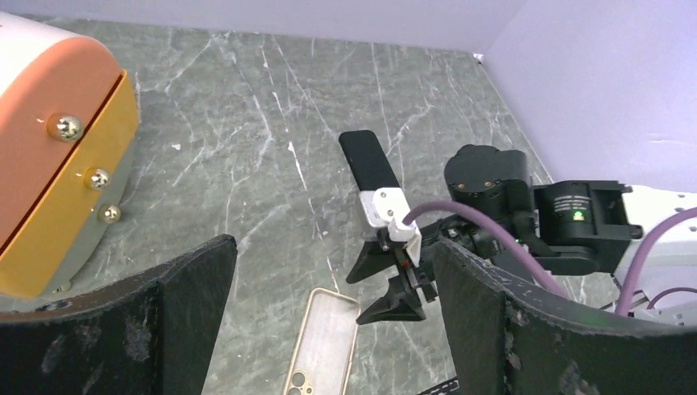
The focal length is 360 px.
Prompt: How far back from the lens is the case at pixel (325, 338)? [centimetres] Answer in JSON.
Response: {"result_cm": 47.3}

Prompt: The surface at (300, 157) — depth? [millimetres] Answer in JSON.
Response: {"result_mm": 604}

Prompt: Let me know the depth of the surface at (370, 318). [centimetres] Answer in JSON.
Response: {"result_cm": 39.9}

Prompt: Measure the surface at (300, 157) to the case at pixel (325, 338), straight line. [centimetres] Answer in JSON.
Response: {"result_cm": 29.3}

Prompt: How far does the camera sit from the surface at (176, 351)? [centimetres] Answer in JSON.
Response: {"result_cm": 9.9}

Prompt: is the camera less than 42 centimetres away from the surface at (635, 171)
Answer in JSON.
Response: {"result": false}

